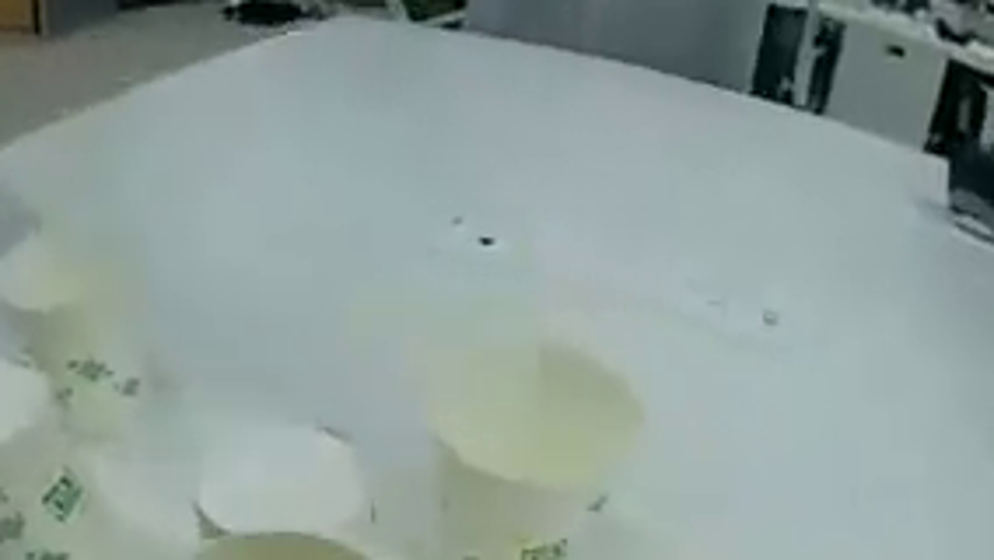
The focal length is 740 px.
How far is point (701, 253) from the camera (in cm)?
54.0
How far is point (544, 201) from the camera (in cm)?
58.4
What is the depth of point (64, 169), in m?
0.575
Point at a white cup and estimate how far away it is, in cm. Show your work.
Position in the image: (533, 418)
Edge pixels: (439, 469), (636, 442)
Span in the image = √((636 − 439)² + (469 − 442)²) = 199 px
Physical span ≈ 6.8 cm
Distance = focal length × physical span ÷ span in the image = 740 × 6.8 ÷ 199 = 25.3 cm
